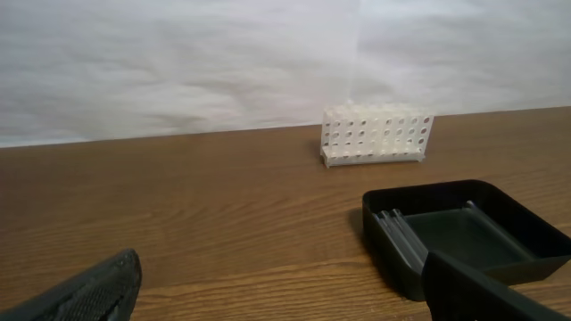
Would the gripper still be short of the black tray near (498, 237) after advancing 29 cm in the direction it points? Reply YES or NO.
NO
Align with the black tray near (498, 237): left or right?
right
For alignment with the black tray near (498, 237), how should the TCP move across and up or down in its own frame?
right 25.8 cm / down 16.1 cm
